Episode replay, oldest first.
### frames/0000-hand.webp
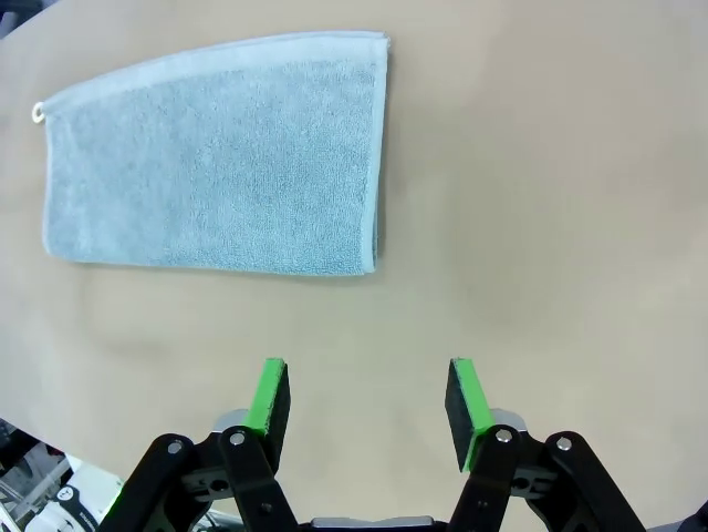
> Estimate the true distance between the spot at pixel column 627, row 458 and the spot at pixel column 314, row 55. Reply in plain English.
Around 44.0 centimeters, point to point.
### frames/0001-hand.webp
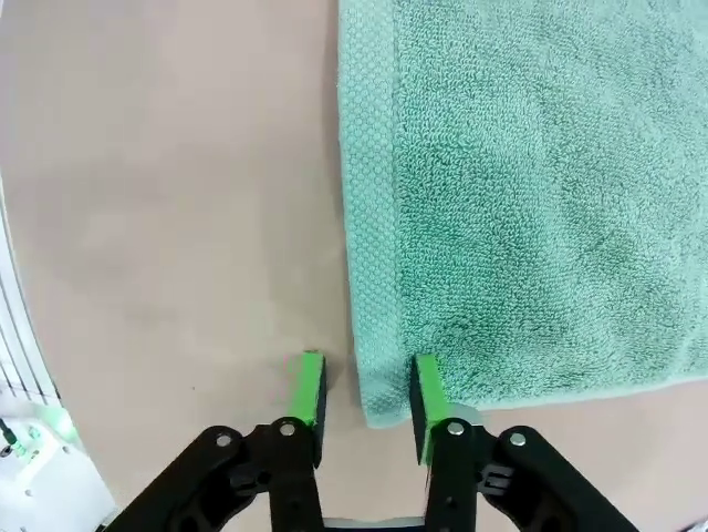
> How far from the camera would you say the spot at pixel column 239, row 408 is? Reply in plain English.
I'd say 16.2 centimeters.
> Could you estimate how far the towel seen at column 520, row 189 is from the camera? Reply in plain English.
Somewhere near 12.6 centimeters.
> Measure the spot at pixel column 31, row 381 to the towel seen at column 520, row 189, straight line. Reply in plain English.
About 48.6 centimeters.
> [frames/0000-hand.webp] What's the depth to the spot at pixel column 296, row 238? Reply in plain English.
It's 29.3 centimeters away.
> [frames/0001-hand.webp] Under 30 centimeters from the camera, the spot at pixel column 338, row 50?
yes
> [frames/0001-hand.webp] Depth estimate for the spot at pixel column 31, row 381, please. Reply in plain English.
Close to 32.9 centimeters.
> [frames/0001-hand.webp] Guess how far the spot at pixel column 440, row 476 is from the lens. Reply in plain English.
Estimated at 8.4 centimeters.
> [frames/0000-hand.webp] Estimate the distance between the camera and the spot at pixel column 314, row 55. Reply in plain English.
25.4 centimeters or so.
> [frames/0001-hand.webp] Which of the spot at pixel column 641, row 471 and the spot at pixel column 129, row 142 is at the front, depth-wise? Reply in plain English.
It's the spot at pixel column 129, row 142.
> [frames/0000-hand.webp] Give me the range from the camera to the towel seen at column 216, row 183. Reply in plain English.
Looks like 29.2 centimeters.
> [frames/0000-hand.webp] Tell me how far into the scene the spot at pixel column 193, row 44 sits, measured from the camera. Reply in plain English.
Depth: 26.6 centimeters.
